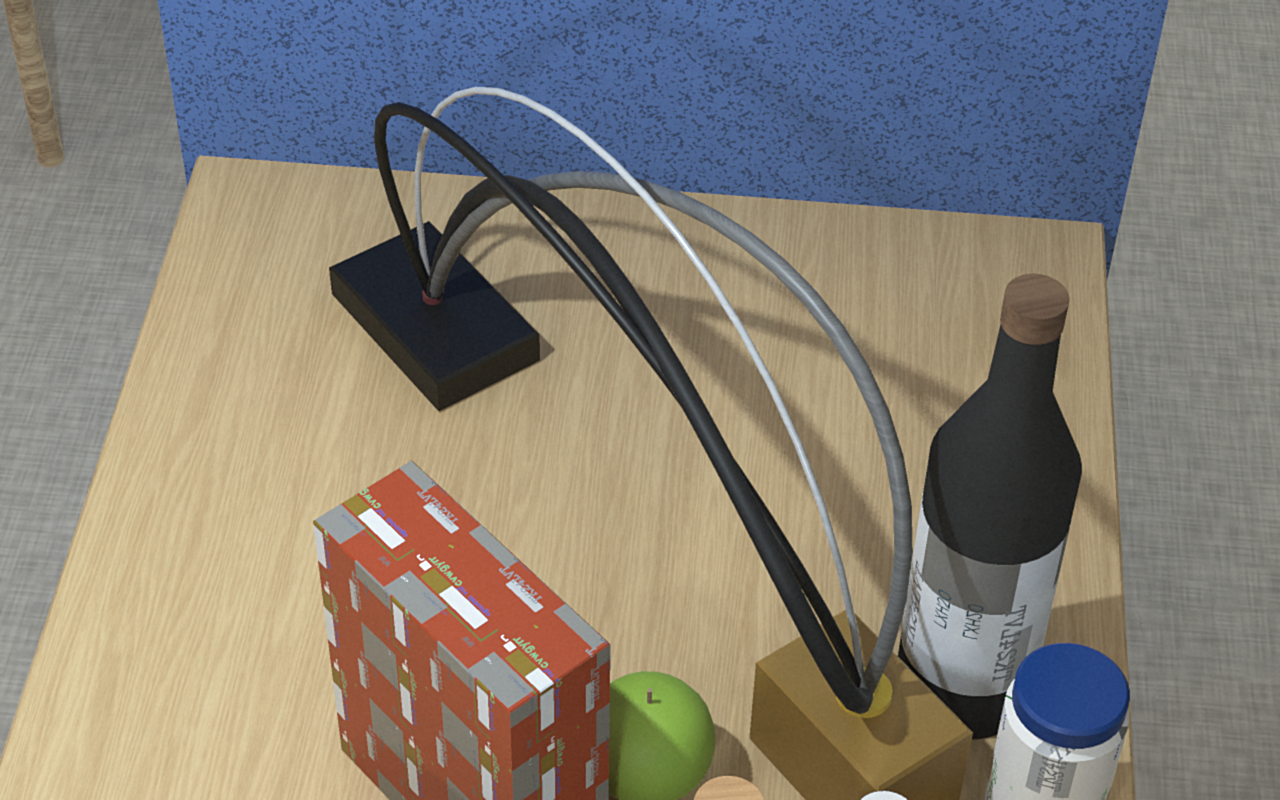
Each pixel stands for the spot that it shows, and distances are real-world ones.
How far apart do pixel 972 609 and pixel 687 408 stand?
0.597 ft

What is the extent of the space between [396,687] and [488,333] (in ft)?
1.139

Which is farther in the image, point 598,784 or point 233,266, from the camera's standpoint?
point 233,266

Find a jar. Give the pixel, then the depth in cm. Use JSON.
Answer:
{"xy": [1060, 727], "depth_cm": 119.3}

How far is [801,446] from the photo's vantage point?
120.5 centimetres

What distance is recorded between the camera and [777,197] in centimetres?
162.1

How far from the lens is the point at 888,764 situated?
4.029ft

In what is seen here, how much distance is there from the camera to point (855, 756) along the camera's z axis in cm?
123.1

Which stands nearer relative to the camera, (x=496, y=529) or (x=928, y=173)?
(x=496, y=529)

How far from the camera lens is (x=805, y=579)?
1.229m

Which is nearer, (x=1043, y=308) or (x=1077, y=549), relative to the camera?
(x=1043, y=308)

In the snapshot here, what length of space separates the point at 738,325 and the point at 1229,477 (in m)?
1.212

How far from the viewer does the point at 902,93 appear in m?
1.547

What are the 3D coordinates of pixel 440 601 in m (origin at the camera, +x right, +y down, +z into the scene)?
(-0.093, 0.094, 1.142)

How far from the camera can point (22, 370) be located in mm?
2366

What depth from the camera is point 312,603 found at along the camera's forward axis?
4.538 feet

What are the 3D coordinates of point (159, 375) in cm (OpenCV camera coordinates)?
(-29.6, -1.5, 150.2)

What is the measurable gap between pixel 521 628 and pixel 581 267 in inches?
8.16
